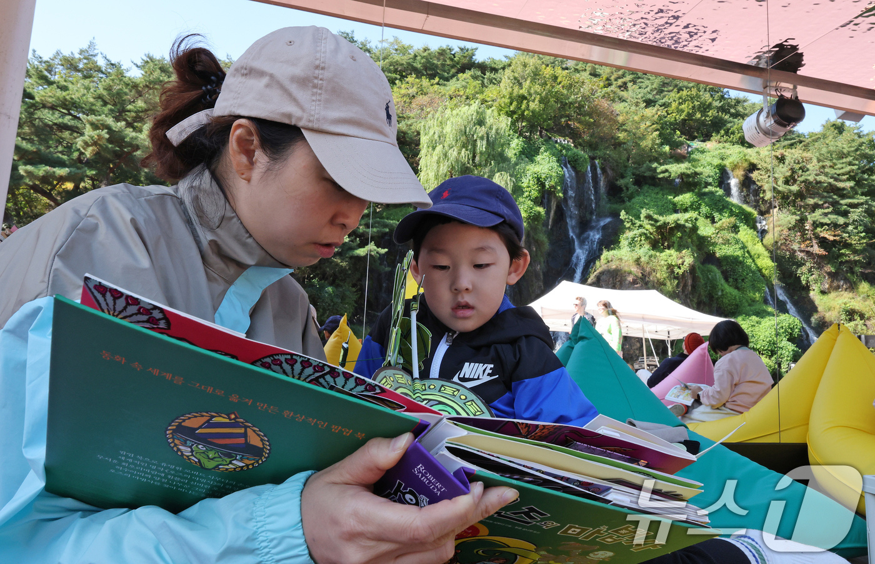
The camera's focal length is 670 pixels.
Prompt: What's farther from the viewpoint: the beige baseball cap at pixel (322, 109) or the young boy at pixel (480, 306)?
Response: the young boy

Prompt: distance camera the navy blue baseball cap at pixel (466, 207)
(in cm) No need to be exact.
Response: 95 cm

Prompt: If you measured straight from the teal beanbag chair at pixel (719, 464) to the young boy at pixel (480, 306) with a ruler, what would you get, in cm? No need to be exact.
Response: 85 cm

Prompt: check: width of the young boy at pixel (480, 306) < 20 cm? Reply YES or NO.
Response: NO

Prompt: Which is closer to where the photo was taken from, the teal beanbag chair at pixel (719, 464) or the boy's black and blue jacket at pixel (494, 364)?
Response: the boy's black and blue jacket

